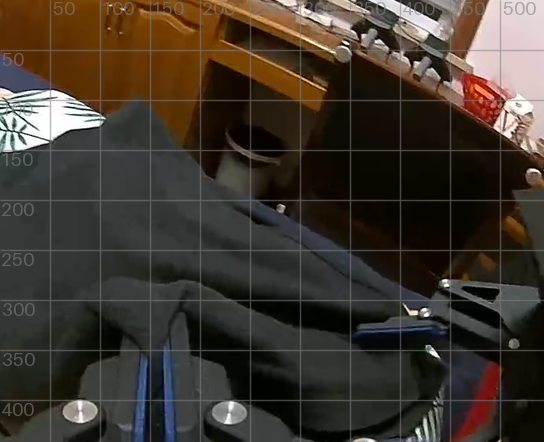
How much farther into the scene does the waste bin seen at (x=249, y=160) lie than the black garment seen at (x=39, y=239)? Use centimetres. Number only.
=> 126
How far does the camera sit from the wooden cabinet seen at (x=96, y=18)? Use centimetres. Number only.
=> 136
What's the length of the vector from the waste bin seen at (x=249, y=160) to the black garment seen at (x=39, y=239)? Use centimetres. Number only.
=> 128
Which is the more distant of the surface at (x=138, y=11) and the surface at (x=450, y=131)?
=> surface at (x=138, y=11)
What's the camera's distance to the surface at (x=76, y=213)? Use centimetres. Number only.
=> 25
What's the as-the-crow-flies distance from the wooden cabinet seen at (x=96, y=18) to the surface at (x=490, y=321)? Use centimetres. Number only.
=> 156
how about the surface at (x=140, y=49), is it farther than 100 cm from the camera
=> yep
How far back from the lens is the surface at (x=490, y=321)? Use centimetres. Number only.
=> 21
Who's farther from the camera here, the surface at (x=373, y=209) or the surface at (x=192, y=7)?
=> surface at (x=192, y=7)
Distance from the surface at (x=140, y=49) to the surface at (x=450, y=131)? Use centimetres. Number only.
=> 104
